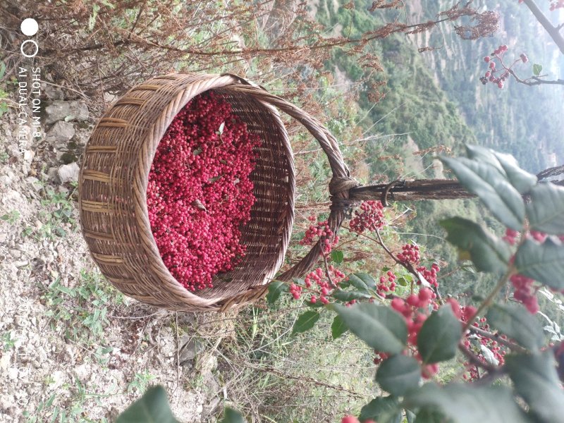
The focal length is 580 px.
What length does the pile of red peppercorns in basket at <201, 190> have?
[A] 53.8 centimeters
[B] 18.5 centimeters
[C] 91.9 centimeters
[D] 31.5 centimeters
D
